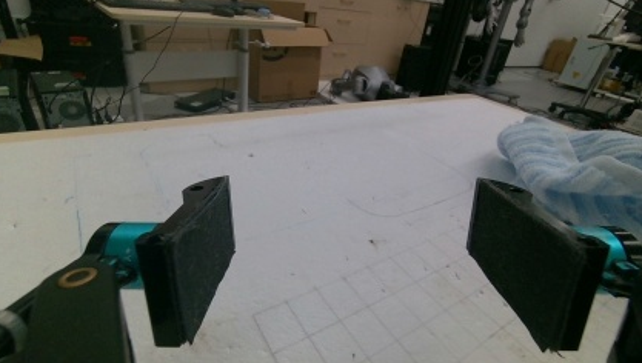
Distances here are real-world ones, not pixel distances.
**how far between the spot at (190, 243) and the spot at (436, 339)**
roughly 15.2 centimetres

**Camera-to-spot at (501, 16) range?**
roughly 316.0 centimetres

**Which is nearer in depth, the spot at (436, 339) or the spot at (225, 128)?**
the spot at (436, 339)

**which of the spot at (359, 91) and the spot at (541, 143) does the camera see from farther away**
the spot at (359, 91)

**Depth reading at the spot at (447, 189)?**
roughly 31.7 centimetres

